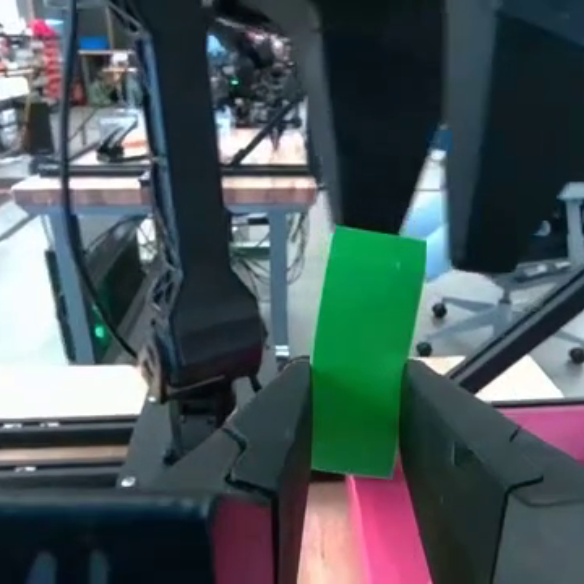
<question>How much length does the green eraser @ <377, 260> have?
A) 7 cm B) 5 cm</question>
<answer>B) 5 cm</answer>
